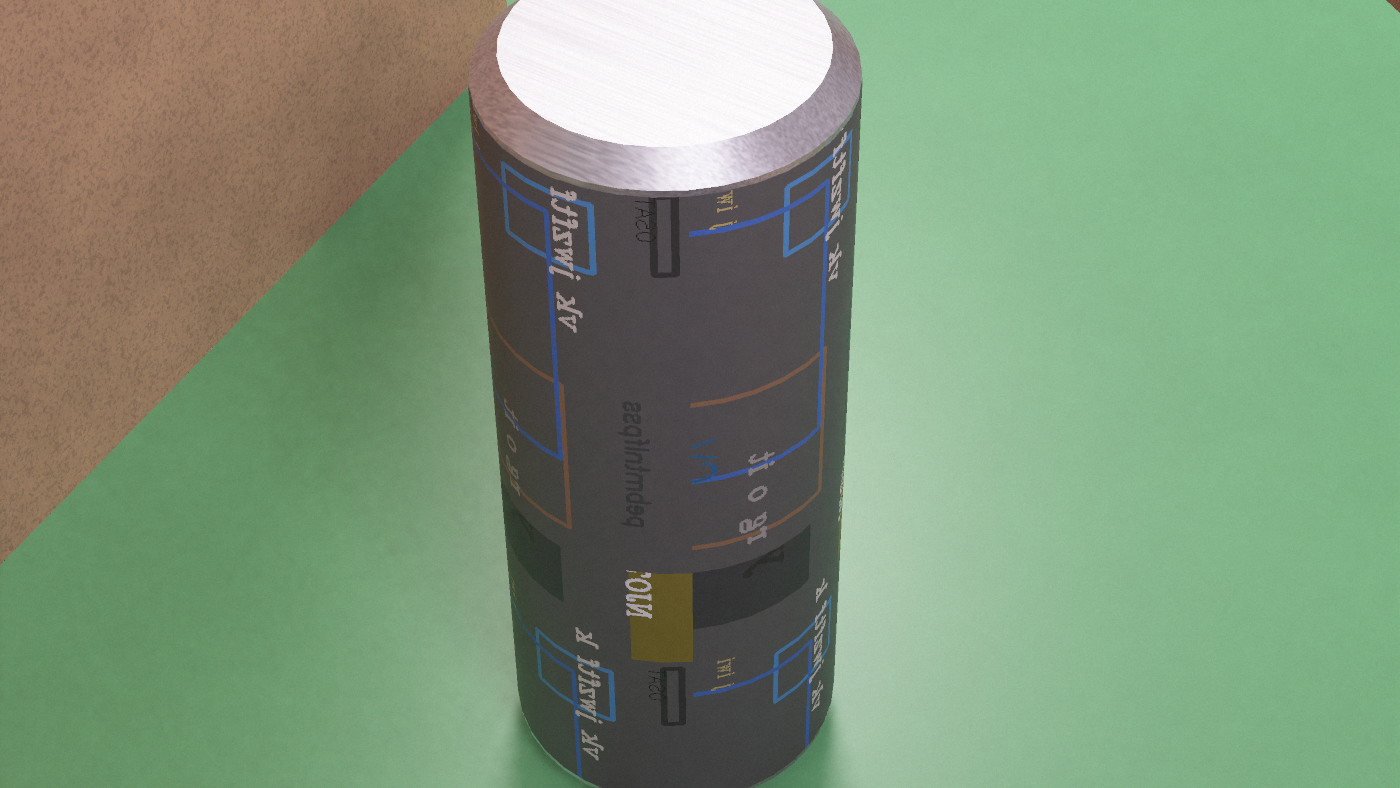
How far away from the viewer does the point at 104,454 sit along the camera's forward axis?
474 millimetres

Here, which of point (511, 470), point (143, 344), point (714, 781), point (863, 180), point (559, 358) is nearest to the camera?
point (559, 358)

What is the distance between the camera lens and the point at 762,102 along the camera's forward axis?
33.0 cm

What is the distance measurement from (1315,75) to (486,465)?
21.3 centimetres

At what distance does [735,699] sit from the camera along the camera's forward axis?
0.394 m

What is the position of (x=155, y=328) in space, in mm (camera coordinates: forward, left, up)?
(476, 102, 12)

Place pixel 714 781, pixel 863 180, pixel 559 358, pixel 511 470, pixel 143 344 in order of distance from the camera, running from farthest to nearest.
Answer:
pixel 863 180, pixel 143 344, pixel 714 781, pixel 511 470, pixel 559 358

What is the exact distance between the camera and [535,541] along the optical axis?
381 mm

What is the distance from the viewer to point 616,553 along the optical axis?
37.1 centimetres

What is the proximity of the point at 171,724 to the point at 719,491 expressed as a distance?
12.0cm

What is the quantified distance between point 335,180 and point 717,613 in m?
0.177

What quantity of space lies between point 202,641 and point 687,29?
0.159 m

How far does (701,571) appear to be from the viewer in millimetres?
372

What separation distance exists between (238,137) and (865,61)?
0.152 metres

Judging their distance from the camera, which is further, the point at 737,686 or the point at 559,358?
the point at 737,686

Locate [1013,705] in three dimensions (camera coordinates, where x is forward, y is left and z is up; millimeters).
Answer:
(429, -53, -53)

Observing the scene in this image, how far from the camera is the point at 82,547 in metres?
0.457

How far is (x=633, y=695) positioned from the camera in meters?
0.392

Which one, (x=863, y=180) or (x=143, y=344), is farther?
(x=863, y=180)

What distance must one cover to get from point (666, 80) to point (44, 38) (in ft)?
0.440

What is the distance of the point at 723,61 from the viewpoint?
337mm

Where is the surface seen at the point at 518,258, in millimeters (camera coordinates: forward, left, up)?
(343, 24, 18)

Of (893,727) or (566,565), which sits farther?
(893,727)
